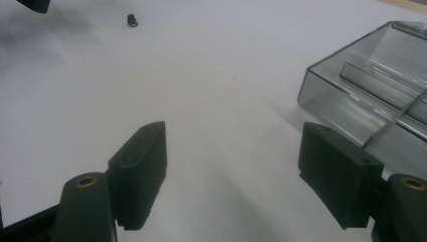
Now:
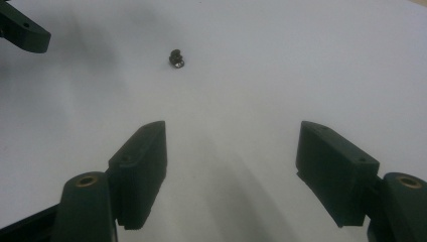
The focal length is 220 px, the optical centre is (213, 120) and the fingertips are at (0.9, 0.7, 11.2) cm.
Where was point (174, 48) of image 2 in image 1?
[129, 13]
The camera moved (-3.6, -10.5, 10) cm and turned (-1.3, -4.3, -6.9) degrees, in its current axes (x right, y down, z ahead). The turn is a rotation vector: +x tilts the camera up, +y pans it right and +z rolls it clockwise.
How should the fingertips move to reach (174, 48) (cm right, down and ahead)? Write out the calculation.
In image 1: (129, 13)
Lens distortion: small
Corrected for the turn = (129, 13) rotated by (1.3, 4.3, 6.9) degrees = (160, 1)
Disparity in y = 1 - 48 = -47 px
Pixels from centre = 1 - 120 = -119 px
Depth = (focal length × move down - pixels from centre × move ahead) / disparity = (220 × (-10.5) - (-119) × 10) / (-47) = (-2310 - (-1190)) / (-47) = -1120 / (-47) = 23.8 cm
Right of the camera = (x - centre x) × depth / focal length = (174 - 213) × 23.8 / 220 = -4.2 cm
Down from the camera = (y - centre y) × depth / focal length = (48 - 120) × 23.8 / 220 = -7.8 cm
From the fingertips = (right, down, depth) - fingertips = (-4.2, -7.8, 23.8) - (0.9, 0.7, 11.2) = (-5.1, -8.5, 12.6) cm
Between the fingers? no
